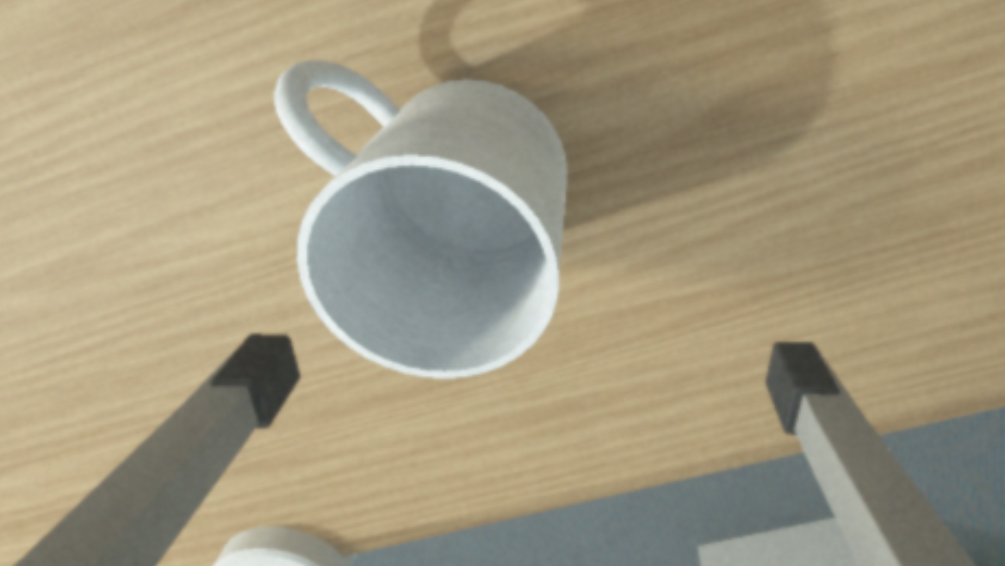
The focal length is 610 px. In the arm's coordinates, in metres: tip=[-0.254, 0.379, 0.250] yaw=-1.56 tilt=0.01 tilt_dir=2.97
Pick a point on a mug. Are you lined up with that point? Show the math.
Mug: pixel (429, 229)
Where the gripper would land: (563, 121)
Gap right in the picture ≈ -0.069 m
Gap up in the picture ≈ -0.056 m
Picture right, in the arm's axes = (cos(yaw), sin(yaw)) = (cos(-1.56), sin(-1.56)) = (0.011, -1.000)
Picture up, in the arm's axes = (-sin(yaw), cos(yaw)) = (1.000, 0.011)
Move = gap right × picture right + gap up × picture up = -0.069 × (0.011, -1.000) + (-0.056) × (1.000, 0.011) = (-0.057, 0.068) m
Goal = tip + move = (-0.254, 0.379) + (-0.057, 0.068) = (-0.311, 0.447) m
Distance to move = √((-0.057)² + 0.068²) = 0.089 m
Lined up (within 0.02 m)? 0.089 ≥ 0.02, so no
